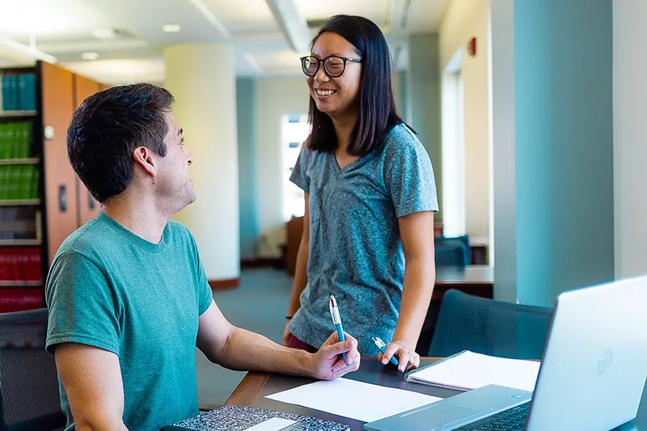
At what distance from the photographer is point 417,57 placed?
306 inches

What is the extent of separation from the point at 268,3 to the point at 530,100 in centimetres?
383

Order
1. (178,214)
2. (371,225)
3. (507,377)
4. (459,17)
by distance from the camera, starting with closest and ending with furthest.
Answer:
(507,377) < (371,225) < (459,17) < (178,214)

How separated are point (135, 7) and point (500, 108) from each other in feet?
15.7

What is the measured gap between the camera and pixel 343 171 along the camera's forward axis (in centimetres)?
163

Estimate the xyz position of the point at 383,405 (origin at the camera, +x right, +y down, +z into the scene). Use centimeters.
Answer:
(10, 33, 115)

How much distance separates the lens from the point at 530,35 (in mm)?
2168

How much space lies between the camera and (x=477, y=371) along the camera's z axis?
1.36 metres

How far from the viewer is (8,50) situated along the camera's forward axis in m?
7.44

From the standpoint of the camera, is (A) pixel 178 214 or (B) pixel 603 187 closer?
(B) pixel 603 187

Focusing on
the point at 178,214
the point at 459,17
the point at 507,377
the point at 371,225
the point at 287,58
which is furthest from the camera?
the point at 287,58

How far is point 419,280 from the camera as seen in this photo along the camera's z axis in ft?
4.99

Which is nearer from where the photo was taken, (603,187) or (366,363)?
(366,363)

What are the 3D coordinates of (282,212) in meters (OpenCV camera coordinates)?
(-0.67, -0.05, 10.93)

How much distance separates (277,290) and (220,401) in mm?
4228

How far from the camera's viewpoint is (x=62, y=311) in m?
1.05

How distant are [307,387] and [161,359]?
0.28m

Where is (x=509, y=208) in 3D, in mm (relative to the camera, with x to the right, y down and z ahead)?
(646, -25, 2301)

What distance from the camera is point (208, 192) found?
7.84 meters

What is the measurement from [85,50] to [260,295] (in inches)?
151

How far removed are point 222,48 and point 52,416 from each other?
683cm

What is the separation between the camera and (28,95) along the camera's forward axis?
207 inches

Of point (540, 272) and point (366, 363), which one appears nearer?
point (366, 363)
